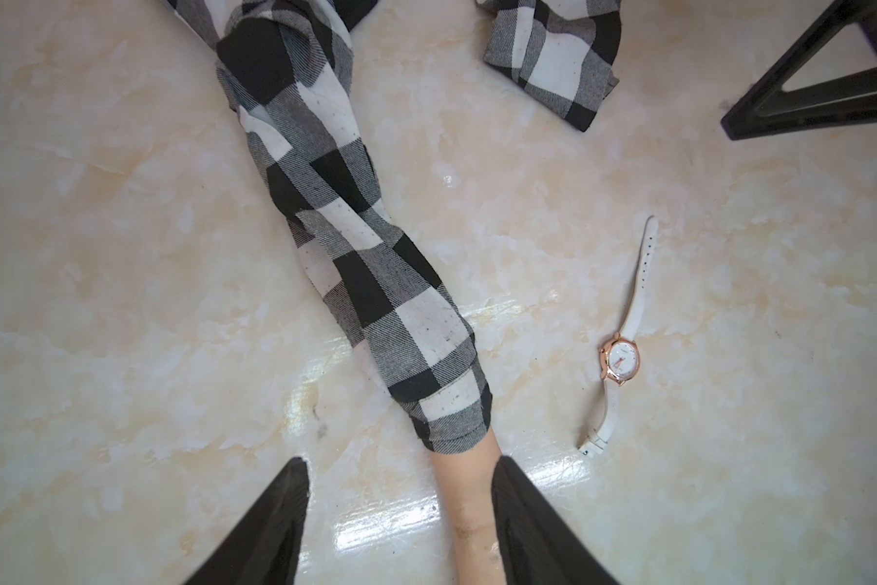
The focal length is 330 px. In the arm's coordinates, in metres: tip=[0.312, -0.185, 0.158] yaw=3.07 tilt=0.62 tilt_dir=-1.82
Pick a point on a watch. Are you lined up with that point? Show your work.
Watch: at (619, 361)
Going straight down, the gripper lands at: (382, 391)
Offset right in the image: about 0.187 m
Offset up in the image: about 0.016 m
Image right, in the arm's axes = (cos(yaw), sin(yaw)) = (cos(3.07), sin(3.07)) = (-0.997, 0.072)
Image up, in the arm's axes = (-sin(yaw), cos(yaw)) = (-0.072, -0.997)
Move = offset right * image right + offset up * image up = 0.187 * (-0.997, 0.072) + 0.016 * (-0.072, -0.997) = (-0.188, -0.002) m
New position = tip + move = (0.312, -0.185) + (-0.188, -0.002) = (0.124, -0.187) m
Distance to move = sqrt((-0.188)^2 + (-0.002)^2) = 0.188 m
Lined up (within 0.02 m)? 0.188 >= 0.02, so no
